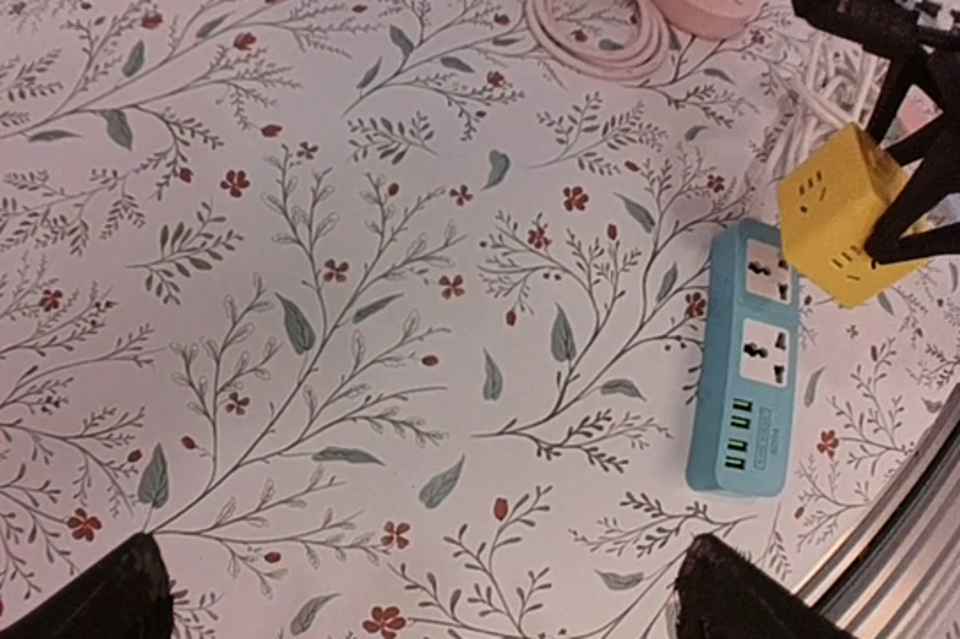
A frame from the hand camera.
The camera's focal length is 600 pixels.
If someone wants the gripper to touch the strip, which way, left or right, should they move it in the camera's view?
right
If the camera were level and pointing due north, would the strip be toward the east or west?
east
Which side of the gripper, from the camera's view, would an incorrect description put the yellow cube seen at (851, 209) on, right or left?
left
